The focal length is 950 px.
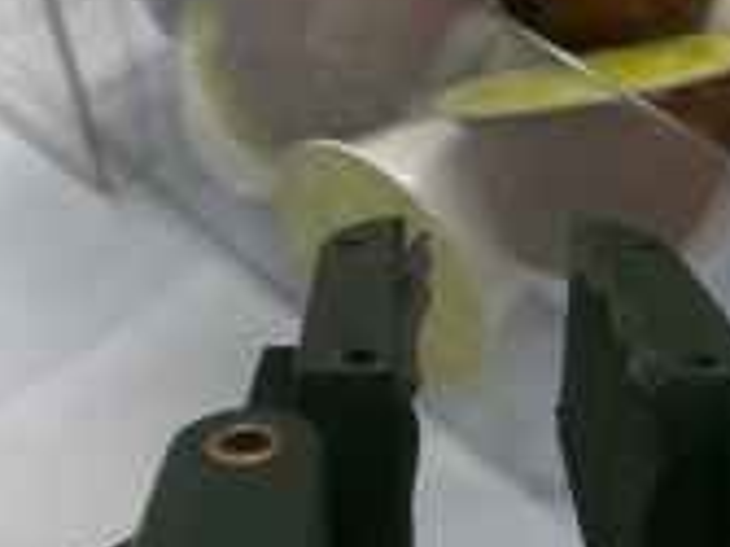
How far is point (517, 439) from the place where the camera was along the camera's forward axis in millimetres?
183

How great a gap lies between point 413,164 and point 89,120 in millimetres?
89

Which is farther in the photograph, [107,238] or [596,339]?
[107,238]

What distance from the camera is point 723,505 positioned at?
0.08m

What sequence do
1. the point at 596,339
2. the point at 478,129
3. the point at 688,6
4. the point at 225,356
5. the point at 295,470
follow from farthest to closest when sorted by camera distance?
the point at 225,356, the point at 688,6, the point at 478,129, the point at 596,339, the point at 295,470

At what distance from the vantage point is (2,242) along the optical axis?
0.22 meters

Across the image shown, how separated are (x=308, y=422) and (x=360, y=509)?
0.01 meters

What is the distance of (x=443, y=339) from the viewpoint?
0.565 feet

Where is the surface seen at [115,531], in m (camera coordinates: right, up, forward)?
(-0.046, -0.048, 0.177)

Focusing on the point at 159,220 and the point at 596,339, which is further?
the point at 159,220

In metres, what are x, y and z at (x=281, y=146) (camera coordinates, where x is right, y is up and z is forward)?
(-0.015, 0.024, 0.180)

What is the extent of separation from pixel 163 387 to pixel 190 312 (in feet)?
0.07

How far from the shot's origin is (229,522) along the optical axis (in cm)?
6.1

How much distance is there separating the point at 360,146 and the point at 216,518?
0.10 m

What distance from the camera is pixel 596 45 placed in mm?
167

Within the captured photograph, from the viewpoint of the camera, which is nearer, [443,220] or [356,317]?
[356,317]

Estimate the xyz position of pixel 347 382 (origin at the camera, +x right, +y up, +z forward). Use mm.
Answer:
(-1, -9, 74)

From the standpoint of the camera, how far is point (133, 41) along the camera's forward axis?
19.3 cm

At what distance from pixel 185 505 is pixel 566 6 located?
127 millimetres

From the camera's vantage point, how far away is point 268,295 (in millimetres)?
213

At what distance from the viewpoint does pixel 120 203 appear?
229 millimetres

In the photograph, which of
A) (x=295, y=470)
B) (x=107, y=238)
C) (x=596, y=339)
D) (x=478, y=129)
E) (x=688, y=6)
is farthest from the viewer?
(x=107, y=238)

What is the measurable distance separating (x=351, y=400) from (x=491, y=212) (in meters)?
0.08
